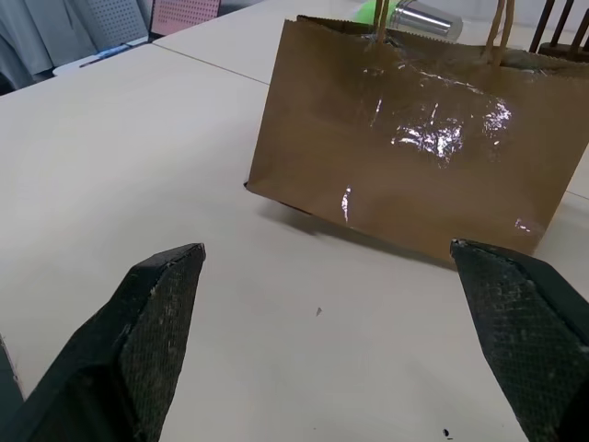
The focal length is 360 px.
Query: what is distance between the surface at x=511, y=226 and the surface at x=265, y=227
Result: 16.9 centimetres.
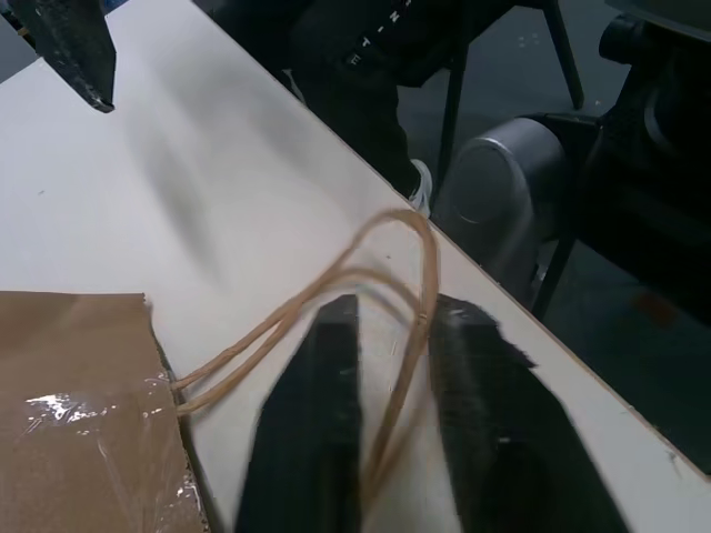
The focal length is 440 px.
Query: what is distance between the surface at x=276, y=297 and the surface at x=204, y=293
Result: 3.3 centimetres.
